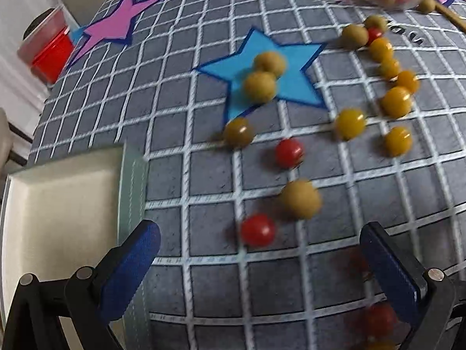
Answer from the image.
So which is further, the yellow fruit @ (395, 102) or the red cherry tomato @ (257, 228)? yellow fruit
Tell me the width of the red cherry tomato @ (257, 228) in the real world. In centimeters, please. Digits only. 2.1
